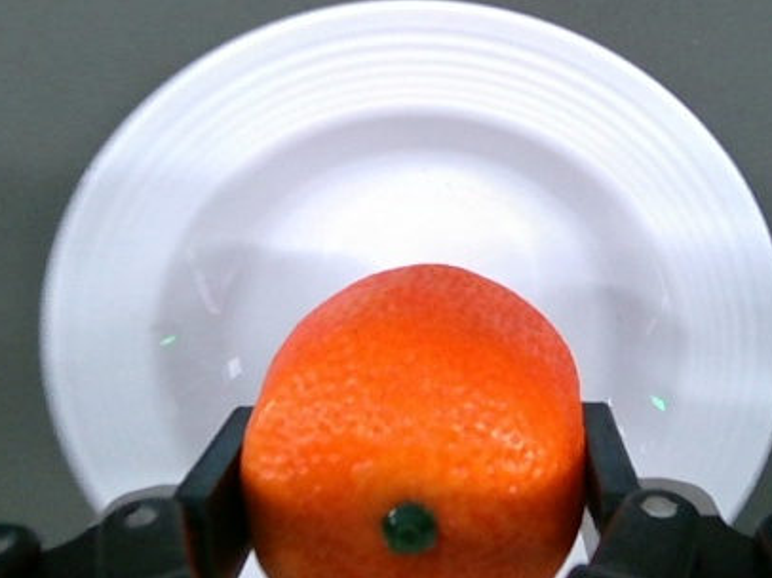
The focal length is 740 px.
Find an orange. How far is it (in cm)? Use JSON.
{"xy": [411, 457], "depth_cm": 11.8}
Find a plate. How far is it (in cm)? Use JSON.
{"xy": [428, 164], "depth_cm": 22.4}
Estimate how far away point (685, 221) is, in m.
0.221
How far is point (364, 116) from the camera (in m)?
0.217
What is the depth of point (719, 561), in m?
0.106
